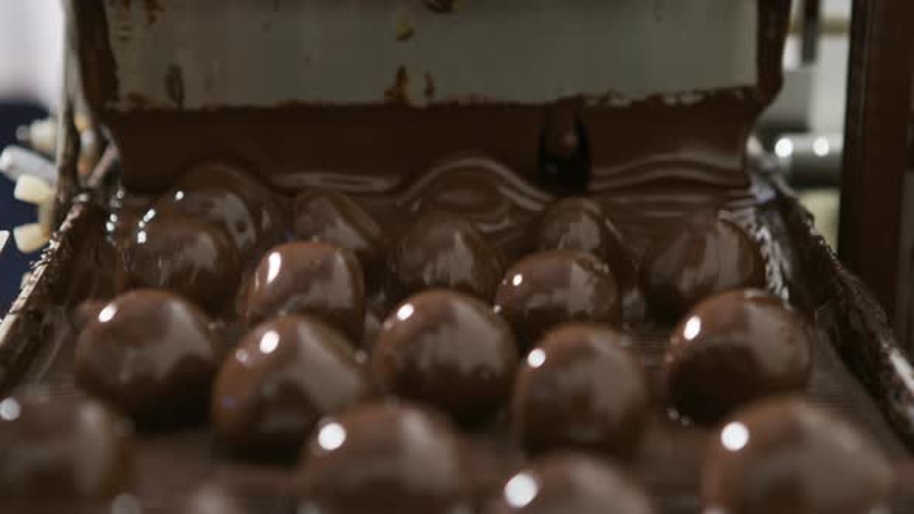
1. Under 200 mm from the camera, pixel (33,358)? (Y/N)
N
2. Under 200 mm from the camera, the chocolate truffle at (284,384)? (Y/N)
N
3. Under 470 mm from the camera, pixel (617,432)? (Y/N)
Y
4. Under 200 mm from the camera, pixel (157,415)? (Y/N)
N
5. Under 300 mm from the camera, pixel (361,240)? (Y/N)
N
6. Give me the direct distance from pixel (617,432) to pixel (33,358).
The direct distance between pixel (617,432) and pixel (33,358) works out to 5.5 in.
